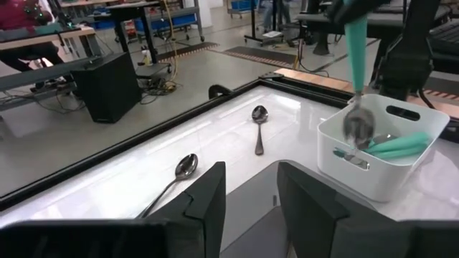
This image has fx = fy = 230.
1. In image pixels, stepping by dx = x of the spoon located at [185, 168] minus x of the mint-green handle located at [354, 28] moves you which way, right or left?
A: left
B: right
A
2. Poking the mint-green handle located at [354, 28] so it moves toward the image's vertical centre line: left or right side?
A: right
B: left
A
